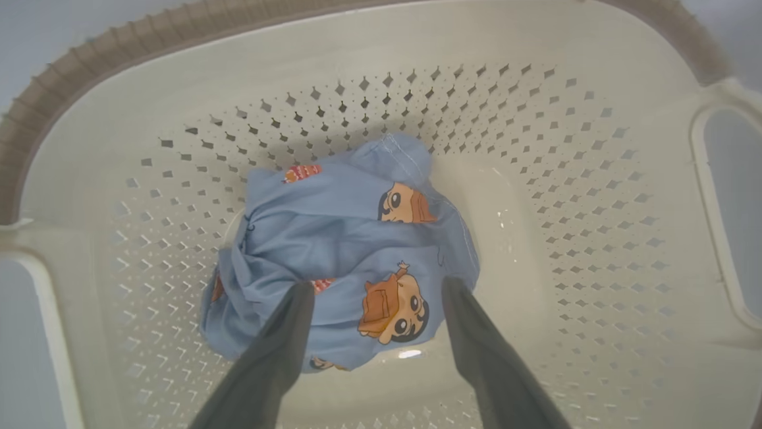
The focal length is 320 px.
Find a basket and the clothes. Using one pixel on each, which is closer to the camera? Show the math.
Basket: at (558, 165), depth: about 21.2 cm
Clothes: at (336, 231), depth: about 17.7 cm
Compare the depths: 17.7 < 21.2
Closer to the camera: clothes
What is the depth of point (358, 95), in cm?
16.9
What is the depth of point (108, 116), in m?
0.12
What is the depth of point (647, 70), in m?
0.14
